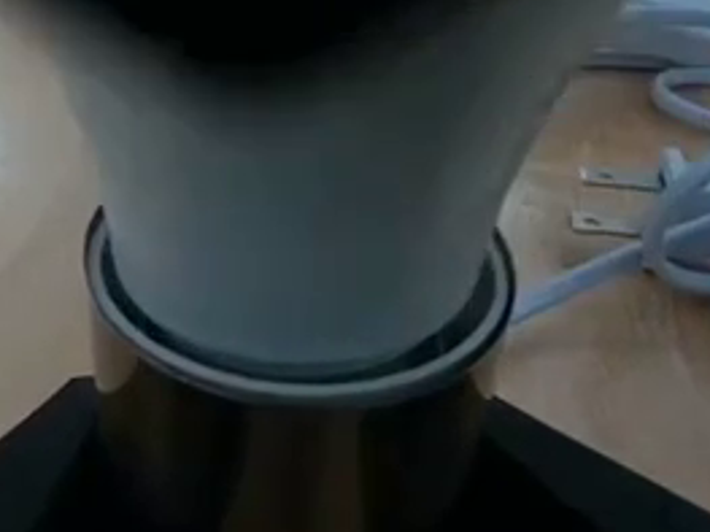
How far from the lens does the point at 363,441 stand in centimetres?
7.3

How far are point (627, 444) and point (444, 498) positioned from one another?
0.320ft

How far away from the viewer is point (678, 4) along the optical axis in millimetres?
295

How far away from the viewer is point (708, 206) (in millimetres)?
213

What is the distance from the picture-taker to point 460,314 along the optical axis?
0.078 m

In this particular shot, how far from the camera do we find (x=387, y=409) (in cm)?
7.2

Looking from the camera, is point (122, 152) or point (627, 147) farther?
point (627, 147)

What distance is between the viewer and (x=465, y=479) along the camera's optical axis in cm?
9.0

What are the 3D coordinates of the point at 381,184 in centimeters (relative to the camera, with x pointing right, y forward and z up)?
(0.2, 6.1, 0.5)

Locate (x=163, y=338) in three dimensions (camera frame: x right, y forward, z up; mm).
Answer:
(-16, 71, -6)

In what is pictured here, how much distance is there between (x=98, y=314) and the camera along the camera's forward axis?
0.074m

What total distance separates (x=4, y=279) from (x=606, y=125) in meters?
0.178

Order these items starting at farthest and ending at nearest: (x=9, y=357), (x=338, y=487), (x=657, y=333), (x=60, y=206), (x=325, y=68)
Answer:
(x=60, y=206)
(x=657, y=333)
(x=9, y=357)
(x=338, y=487)
(x=325, y=68)

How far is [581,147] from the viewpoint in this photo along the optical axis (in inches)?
10.33

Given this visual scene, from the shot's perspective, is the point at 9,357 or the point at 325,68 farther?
the point at 9,357

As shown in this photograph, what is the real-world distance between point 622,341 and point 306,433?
0.456ft

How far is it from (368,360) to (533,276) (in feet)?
0.472

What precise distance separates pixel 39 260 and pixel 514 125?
0.166m

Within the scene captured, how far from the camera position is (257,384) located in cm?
7.0

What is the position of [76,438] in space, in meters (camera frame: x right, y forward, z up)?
(-0.027, 0.082, -0.017)

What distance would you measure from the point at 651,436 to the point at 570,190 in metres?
0.085

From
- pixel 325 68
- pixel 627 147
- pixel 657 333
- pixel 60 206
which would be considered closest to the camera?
pixel 325 68
